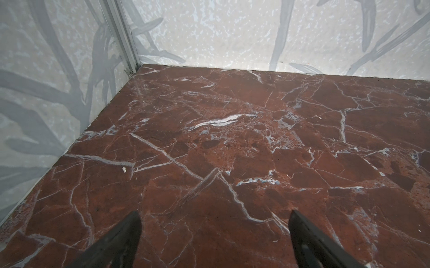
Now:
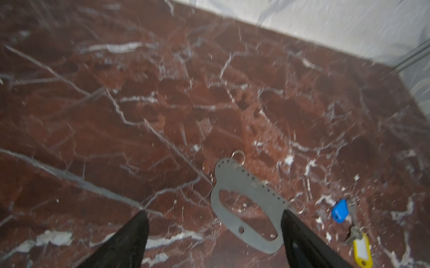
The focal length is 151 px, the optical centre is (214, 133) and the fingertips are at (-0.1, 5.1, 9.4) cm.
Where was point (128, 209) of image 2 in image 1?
out of view
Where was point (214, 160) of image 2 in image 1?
out of view
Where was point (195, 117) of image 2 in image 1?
[340, 206]
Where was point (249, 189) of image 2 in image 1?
out of view
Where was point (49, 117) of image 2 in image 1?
[165, 213]
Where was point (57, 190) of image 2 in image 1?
out of view
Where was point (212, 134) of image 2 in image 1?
[384, 239]
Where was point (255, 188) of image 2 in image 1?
out of view
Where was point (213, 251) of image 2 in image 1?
out of view
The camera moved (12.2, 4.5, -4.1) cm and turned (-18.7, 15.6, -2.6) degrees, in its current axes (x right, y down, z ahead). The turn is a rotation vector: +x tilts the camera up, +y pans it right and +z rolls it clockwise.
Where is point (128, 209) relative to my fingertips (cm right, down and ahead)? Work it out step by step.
Match in image 1: out of view, so can't triangulate
Estimated depth ~ 18.8 cm
Right of the camera ~ -10.7 cm
Down from the camera ~ 8.9 cm
From the fingertips = (right, down, depth) - fingertips = (-10.7, 8.9, 18.8) - (-0.1, 5.1, 9.4) = (-10.6, 3.8, 9.4) cm
Would the fingertips close on that exact spot? no
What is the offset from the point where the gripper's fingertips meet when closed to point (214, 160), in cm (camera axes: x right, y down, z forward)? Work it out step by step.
Match in image 1: out of view, so can't triangulate
Estimated depth ~ 24.2 cm
Right of the camera ~ 0.0 cm
Down from the camera ~ 4.0 cm
From the fingertips = (right, down, depth) - fingertips = (0.0, 4.0, 24.2) - (-0.1, 5.1, 9.4) = (0.1, -1.1, 14.8) cm
Would the fingertips close on that exact spot? no
